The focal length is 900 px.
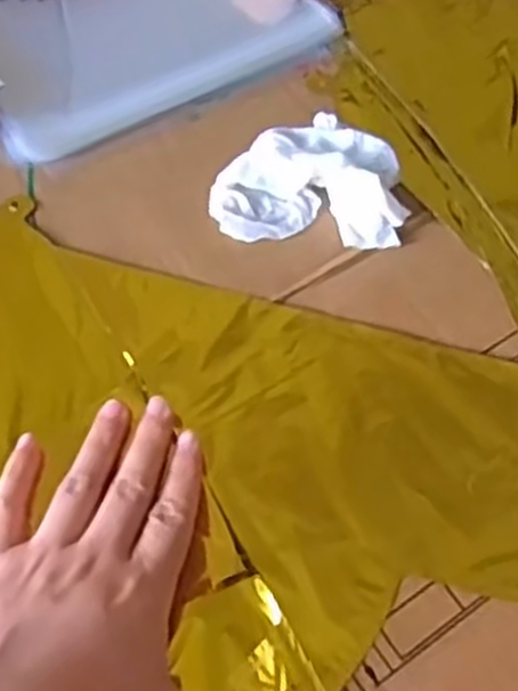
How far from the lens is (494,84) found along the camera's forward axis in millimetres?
548

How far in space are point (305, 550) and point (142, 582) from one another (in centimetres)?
7.1

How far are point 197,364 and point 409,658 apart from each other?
152 mm

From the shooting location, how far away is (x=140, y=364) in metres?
0.409

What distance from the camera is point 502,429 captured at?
0.405m

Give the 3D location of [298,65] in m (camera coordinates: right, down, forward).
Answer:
(0.023, -0.165, 0.522)

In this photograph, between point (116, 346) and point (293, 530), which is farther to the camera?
point (116, 346)

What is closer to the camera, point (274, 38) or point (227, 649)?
point (227, 649)

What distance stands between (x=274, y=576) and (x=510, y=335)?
0.534ft

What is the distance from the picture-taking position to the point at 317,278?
44.1 centimetres

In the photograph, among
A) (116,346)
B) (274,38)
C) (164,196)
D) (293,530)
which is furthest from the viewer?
(274,38)

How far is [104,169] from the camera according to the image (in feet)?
1.562

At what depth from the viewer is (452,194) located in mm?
473

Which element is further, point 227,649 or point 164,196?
point 164,196

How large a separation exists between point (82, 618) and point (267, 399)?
0.417 feet

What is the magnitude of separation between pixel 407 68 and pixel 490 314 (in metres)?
0.206

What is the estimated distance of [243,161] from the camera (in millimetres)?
457

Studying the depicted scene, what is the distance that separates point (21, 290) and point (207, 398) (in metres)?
0.105

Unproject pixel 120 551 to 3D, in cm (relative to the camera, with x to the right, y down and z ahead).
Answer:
(-5.2, 7.7, 34.7)

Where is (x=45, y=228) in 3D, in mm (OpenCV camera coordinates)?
(-107, -59, 450)

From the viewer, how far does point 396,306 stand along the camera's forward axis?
0.436m

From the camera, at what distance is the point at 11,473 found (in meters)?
0.368

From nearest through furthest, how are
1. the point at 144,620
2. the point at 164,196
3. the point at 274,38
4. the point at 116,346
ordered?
1. the point at 144,620
2. the point at 116,346
3. the point at 164,196
4. the point at 274,38
